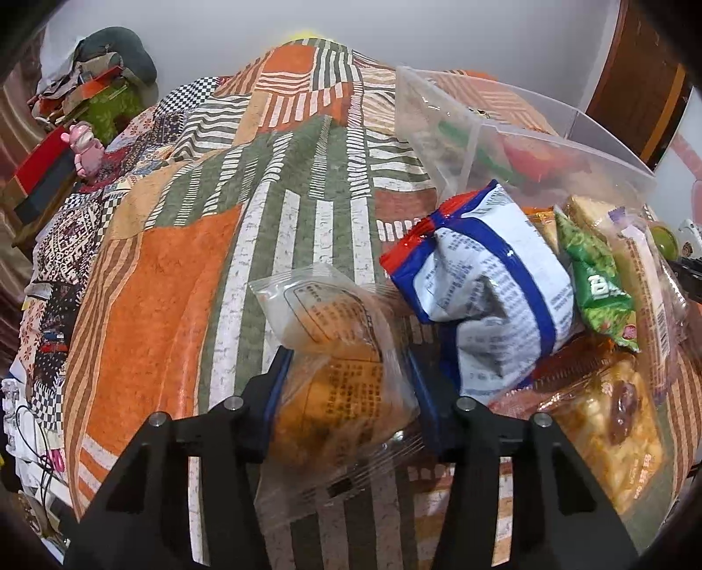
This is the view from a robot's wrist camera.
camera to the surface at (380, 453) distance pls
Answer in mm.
about 101 millimeters
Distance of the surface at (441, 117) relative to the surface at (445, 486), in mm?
about 202 millimeters
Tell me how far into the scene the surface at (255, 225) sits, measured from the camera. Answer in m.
about 0.148 meters
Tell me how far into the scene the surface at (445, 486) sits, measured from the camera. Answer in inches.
about 3.6 inches
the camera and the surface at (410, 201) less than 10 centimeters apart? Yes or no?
no
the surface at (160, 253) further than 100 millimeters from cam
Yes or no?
yes
